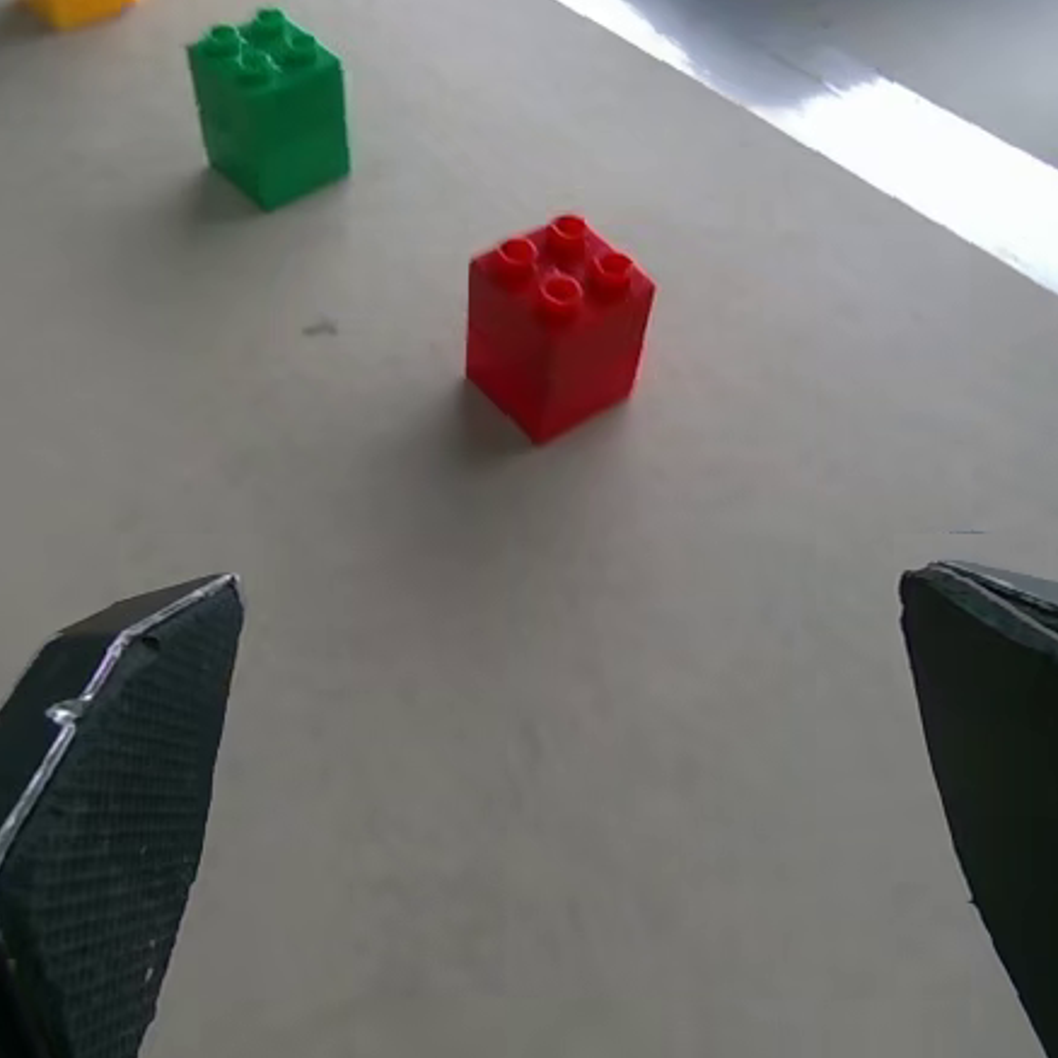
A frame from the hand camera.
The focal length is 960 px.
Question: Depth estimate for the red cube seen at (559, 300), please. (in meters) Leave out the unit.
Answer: 0.204

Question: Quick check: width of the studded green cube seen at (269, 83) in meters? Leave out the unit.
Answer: 0.040

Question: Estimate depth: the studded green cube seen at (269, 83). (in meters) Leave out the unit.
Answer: 0.244

